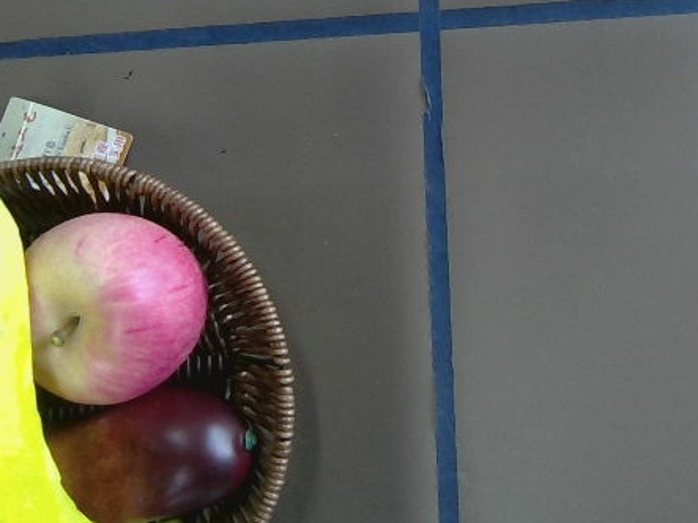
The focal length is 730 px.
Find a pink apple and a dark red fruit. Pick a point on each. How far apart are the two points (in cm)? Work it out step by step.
Pink apple: at (111, 306), depth ≈ 29.6 cm
Dark red fruit: at (152, 468), depth ≈ 31.6 cm
Difference in the image plane ≈ 7.5 cm
Depth difference = 31.6 - 29.6 = 2.0 cm
Distance = √(difference in the image plane² + depth difference²) = √(7.5² + 2.0²) = 7.8 cm
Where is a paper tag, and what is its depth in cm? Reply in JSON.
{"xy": [60, 139], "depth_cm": 38.0}
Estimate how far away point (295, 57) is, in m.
0.37
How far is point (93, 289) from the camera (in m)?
0.30
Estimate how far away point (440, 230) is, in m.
0.37
